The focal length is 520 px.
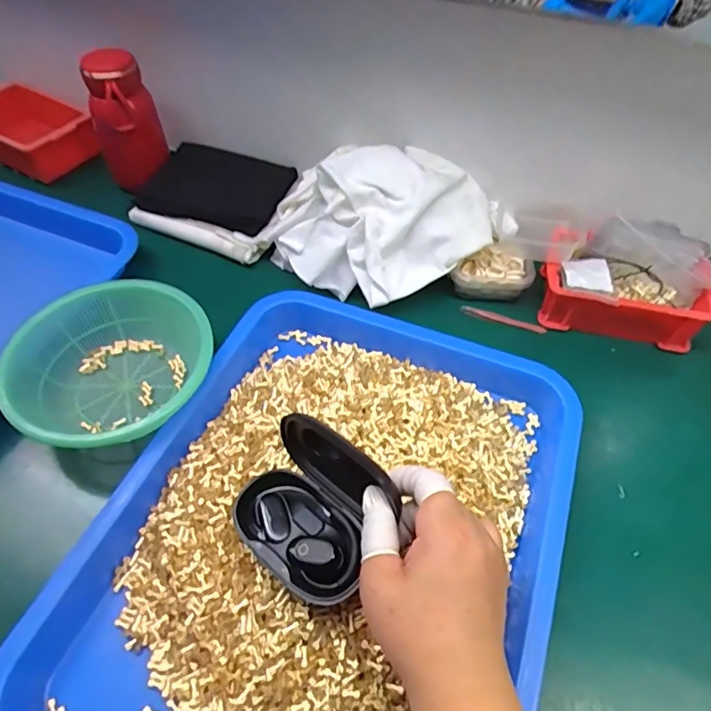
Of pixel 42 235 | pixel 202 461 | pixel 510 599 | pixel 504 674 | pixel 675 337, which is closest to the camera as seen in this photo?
pixel 504 674

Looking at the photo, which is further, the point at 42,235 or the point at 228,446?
the point at 42,235

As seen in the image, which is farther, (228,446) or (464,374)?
(464,374)

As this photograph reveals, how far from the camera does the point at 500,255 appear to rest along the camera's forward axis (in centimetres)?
54.3

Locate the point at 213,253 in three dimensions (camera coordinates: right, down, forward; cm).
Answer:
(-15.5, -11.2, 56.4)

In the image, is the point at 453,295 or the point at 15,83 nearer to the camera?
the point at 453,295

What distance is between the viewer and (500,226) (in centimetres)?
51.7

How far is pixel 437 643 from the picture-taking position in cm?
24.1

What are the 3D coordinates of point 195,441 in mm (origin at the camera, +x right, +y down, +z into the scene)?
(-128, 69, 412)

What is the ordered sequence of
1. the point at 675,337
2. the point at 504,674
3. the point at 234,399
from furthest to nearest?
the point at 675,337, the point at 234,399, the point at 504,674

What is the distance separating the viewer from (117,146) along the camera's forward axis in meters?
0.63

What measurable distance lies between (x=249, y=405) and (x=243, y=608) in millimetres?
157

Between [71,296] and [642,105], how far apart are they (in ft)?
1.94

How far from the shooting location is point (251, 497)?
34.2 centimetres

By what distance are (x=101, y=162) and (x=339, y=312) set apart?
0.41m

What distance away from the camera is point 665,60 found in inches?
20.25

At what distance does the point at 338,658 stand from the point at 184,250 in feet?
1.41

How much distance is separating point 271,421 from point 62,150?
0.47m

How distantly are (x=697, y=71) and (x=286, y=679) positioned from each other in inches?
25.02

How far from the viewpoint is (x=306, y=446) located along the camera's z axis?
33.6 centimetres

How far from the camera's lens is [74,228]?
56.2cm

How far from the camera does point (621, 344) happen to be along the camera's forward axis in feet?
1.64

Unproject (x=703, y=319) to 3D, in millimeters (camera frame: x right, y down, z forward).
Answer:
(310, -32, 461)
